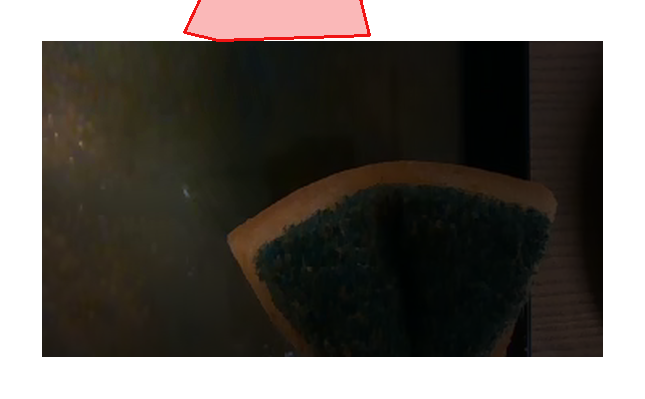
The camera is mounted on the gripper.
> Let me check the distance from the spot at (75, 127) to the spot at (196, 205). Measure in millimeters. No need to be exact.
approximately 43 mm
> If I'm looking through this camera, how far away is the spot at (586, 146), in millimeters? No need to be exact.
approximately 181 mm
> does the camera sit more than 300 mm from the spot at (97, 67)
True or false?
false
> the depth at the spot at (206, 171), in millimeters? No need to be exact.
approximately 175 mm
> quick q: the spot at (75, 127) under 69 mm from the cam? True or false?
false
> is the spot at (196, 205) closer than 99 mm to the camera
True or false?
false
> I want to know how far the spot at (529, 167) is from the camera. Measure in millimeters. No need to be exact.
approximately 180 mm
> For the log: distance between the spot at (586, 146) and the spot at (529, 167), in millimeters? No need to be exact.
approximately 24 mm
